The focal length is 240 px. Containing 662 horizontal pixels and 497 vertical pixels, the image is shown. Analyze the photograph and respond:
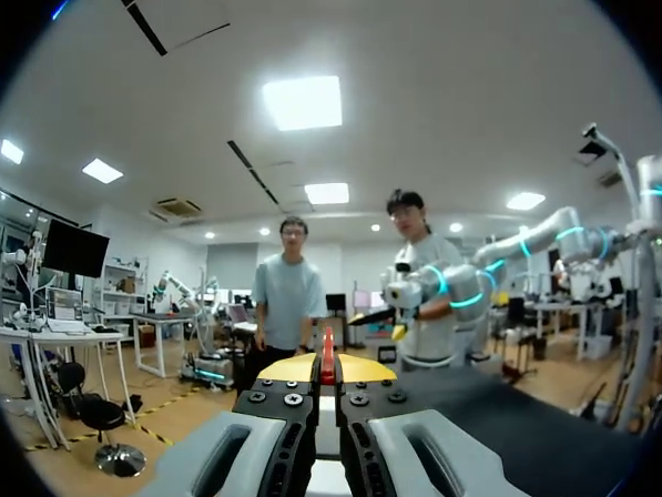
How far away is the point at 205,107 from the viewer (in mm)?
1568

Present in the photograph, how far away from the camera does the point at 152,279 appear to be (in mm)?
3920

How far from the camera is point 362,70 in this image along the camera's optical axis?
136.5 cm

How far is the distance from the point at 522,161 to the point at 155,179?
4971mm

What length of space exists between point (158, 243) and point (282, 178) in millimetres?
3504

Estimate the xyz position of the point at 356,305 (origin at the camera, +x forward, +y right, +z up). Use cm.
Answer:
(479.7, 53.3, -119.3)

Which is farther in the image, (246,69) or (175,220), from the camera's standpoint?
(175,220)

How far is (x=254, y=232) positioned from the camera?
4890mm

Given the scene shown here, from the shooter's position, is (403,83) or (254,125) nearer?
(403,83)

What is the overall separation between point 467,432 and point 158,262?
559.7 centimetres

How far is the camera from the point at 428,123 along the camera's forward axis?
189.1 centimetres

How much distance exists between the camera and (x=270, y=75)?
4.519ft

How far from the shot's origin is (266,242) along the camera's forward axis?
5.535 metres

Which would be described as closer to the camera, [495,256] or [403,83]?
[495,256]

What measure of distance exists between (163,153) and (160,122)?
56.9 centimetres

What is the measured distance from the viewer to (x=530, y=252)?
25.89 inches

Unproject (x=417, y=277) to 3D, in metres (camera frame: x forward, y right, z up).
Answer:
(0.660, 0.256, -0.086)
